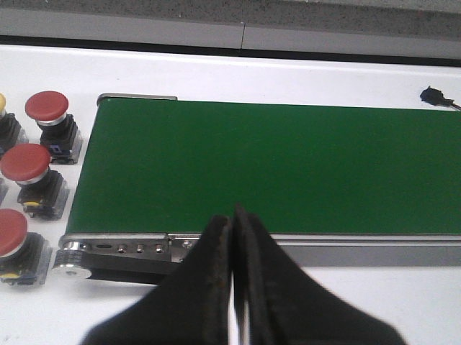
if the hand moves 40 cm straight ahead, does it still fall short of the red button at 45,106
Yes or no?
no

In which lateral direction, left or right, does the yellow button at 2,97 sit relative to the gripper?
Pretty sure it's left.

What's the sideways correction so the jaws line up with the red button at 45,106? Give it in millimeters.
Approximately 173 mm left.

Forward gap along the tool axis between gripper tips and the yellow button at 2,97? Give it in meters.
Around 0.251 m to go.

